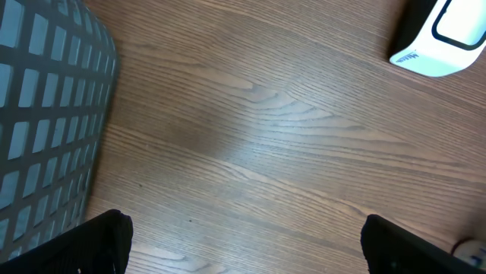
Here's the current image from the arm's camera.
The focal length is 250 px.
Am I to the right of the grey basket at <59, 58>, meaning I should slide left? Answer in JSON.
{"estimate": true}
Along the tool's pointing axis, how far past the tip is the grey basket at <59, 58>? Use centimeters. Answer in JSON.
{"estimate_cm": 12.4}
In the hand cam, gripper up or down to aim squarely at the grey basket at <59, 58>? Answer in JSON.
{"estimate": "up"}
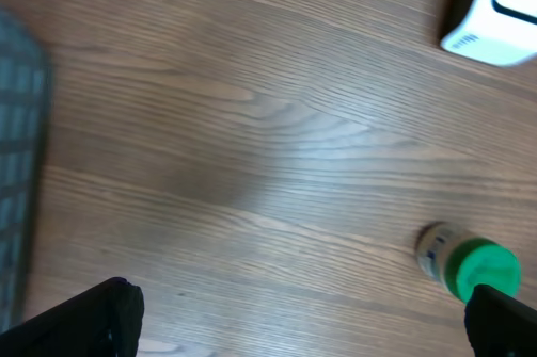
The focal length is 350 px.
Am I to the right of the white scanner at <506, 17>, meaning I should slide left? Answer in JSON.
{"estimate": false}
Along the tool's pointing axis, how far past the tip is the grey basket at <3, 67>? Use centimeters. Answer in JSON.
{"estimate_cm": 17.5}
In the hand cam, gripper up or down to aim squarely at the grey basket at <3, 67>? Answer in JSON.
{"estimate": "up"}
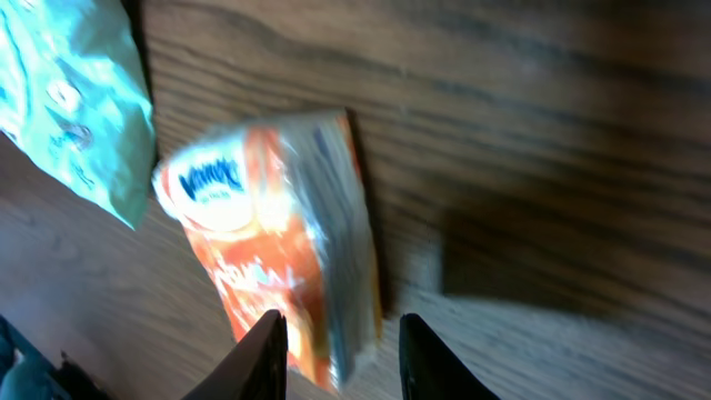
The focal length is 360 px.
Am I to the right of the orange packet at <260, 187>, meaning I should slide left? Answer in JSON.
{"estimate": true}
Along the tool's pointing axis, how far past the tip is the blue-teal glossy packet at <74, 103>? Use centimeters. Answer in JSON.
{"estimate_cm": 5.7}
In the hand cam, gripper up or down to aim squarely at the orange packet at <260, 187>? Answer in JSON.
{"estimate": "up"}
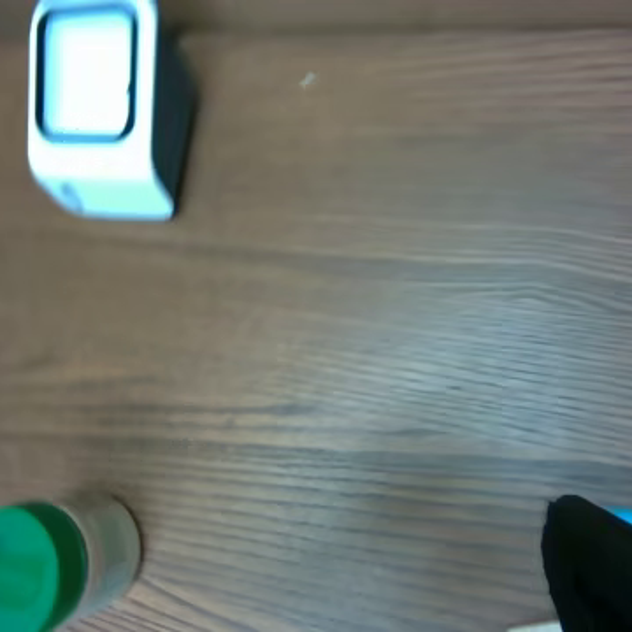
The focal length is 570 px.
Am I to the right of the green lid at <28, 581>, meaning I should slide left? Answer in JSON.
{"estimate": true}
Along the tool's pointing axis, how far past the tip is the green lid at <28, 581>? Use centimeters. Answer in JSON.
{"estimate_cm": 12.1}
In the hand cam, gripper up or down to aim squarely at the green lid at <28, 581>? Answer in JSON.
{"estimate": "down"}
